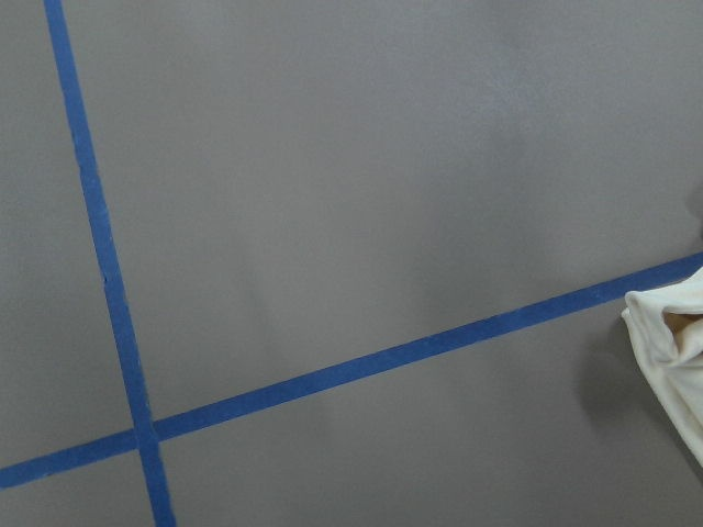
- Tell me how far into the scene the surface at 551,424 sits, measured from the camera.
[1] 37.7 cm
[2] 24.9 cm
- 2
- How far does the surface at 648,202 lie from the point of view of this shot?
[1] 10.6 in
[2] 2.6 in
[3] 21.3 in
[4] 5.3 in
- 1
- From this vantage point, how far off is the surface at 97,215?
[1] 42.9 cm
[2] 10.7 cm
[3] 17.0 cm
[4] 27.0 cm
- 4
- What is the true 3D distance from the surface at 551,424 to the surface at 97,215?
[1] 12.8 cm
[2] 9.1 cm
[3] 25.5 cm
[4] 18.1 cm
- 3
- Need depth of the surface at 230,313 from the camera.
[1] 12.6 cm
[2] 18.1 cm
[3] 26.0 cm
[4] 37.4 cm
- 3
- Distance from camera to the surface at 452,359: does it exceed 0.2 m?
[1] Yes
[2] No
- 1
